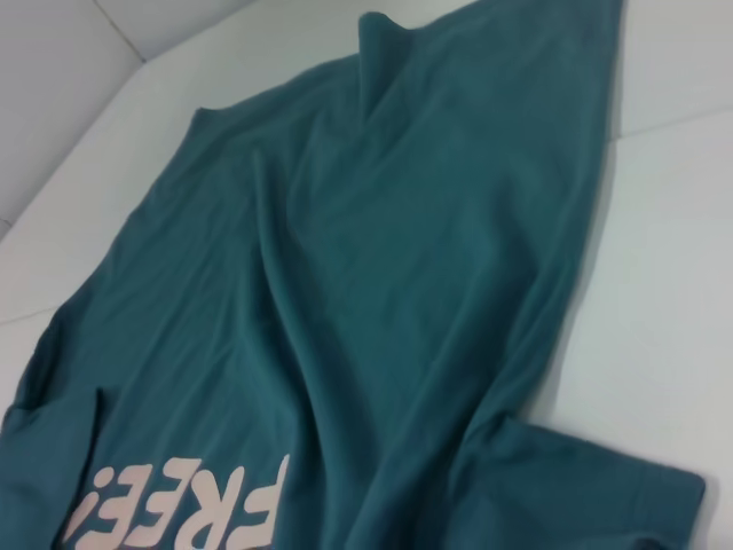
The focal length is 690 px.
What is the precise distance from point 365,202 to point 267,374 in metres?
0.147

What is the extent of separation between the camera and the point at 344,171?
20.59 inches

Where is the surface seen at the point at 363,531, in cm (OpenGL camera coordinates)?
(-0.4, -9.7, -26.7)

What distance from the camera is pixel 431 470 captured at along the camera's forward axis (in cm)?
27.9

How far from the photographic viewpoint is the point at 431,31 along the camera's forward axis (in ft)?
1.976

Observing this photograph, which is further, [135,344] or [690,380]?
[135,344]

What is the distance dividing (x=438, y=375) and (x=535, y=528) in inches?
3.11

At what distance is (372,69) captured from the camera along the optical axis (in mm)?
574

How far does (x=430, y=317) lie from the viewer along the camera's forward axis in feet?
1.178

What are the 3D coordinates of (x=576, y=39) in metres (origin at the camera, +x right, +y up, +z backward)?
(0.136, 0.160, -0.468)

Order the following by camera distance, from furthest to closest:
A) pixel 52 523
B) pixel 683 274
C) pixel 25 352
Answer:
pixel 25 352 → pixel 52 523 → pixel 683 274

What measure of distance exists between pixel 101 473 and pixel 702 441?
0.342m

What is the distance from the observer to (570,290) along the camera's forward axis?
12.57 inches

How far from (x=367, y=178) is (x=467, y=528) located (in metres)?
0.299

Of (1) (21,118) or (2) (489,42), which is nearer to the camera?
(2) (489,42)

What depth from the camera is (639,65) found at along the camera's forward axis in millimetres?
410

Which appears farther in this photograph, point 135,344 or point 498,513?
point 135,344

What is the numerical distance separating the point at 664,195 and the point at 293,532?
22.9 centimetres

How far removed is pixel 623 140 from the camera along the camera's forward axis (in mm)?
372

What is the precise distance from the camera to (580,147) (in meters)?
0.388

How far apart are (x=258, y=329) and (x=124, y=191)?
1.432 ft

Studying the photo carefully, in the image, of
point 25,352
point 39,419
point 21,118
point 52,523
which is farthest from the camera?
point 21,118

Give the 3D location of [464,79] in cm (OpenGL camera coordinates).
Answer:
(6.8, 14.7, -51.5)
